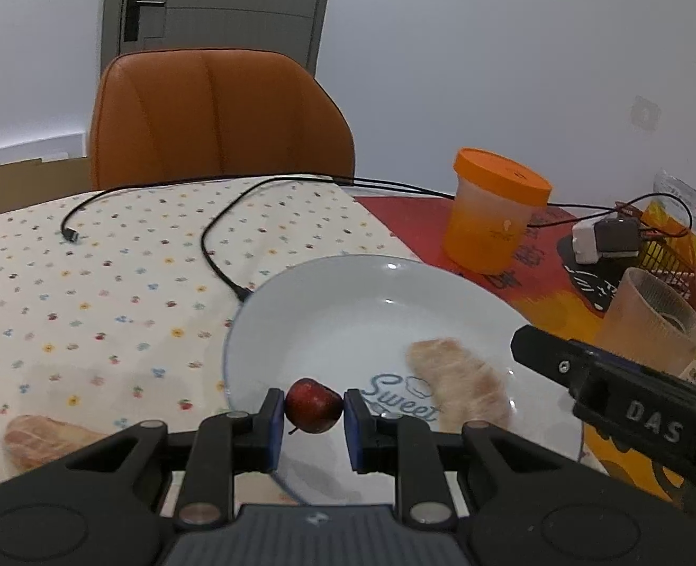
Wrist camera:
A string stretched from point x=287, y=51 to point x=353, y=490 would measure 65.8 inches.
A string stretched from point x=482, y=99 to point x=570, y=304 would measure 26.9 inches.
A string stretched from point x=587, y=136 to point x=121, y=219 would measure 31.7 inches.
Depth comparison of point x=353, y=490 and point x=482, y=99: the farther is point x=482, y=99.
